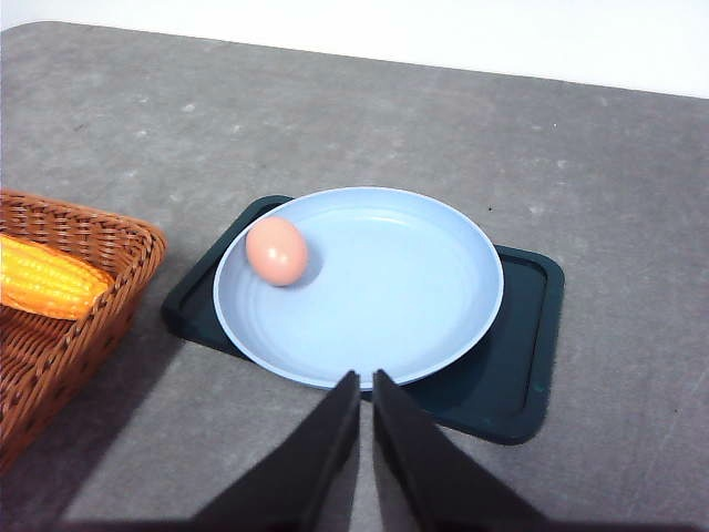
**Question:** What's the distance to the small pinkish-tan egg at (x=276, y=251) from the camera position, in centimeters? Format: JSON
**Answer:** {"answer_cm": 35.0}

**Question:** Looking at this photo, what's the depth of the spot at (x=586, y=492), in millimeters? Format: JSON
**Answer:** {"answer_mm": 272}

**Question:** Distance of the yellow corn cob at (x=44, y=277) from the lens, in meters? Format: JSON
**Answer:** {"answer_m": 0.328}

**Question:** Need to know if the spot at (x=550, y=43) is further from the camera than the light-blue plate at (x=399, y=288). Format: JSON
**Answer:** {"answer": true}

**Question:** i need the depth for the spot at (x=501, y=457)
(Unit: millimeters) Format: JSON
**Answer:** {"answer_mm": 287}

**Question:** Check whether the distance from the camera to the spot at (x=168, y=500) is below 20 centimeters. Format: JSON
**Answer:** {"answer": false}

